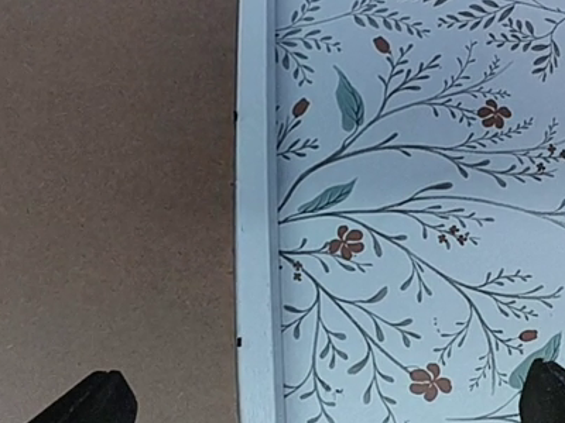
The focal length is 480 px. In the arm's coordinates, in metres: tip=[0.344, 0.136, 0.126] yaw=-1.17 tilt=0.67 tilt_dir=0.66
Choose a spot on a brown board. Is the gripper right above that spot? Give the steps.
Brown board: at (50, 116)
Where the gripper would land: (376, 322)
Offset right in the image ≈ -0.147 m
Offset up in the image ≈ 0.097 m
Image right, in the arm's axes = (cos(yaw), sin(yaw)) = (cos(-1.17), sin(-1.17)) = (0.390, -0.921)
Image up, in the arm's axes = (-sin(yaw), cos(yaw)) = (0.921, 0.390)
Move = offset right × image right + offset up × image up = -0.147 × (0.390, -0.921) + 0.097 × (0.921, 0.390) = (0.032, 0.173) m
Target = tip + move = (0.344, 0.136) + (0.032, 0.173) = (0.376, 0.309) m
Length of the move = √(0.032² + 0.173²) = 0.176 m
Lined up (within 0.02 m)? 0.176 ≥ 0.02, so no
